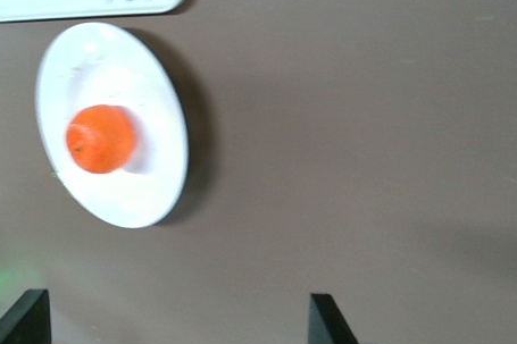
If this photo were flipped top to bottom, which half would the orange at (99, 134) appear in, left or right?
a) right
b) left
b
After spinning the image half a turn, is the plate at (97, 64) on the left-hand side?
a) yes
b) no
b
